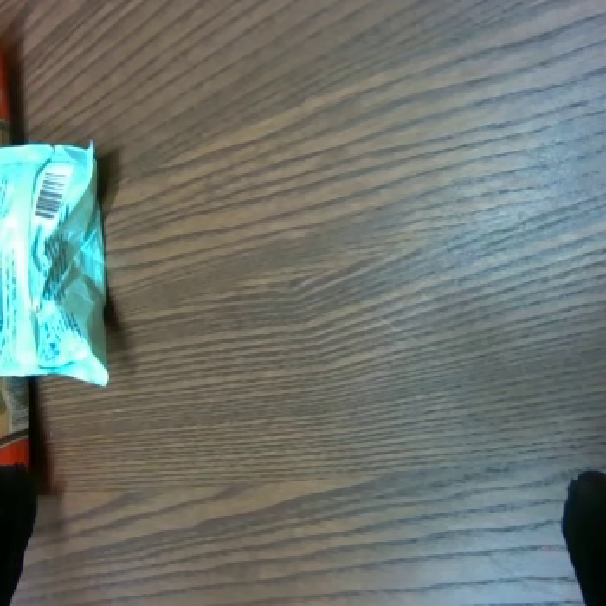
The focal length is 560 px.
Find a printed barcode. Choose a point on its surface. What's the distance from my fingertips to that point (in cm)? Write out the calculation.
Where the fingertips would meet: pixel (298, 498), depth ≈ 9.5 cm
Printed barcode: pixel (56, 175), depth ≈ 28.1 cm
Forward = object depth - fingertip depth = 28.1 - 9.5 = 18.6 cm
Right of the fingertips ≈ -12.2 cm
Down from the fingertips ≈ -9.3 cm
Straight-line distance = sqrt(forward^2 + right^2 + down^2) = sqrt(18.6^2 + (-12.2)^2 + (-9.3)^2) = 24.1 cm
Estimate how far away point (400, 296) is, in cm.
23.0
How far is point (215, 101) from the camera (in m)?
0.263
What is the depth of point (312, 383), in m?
0.253
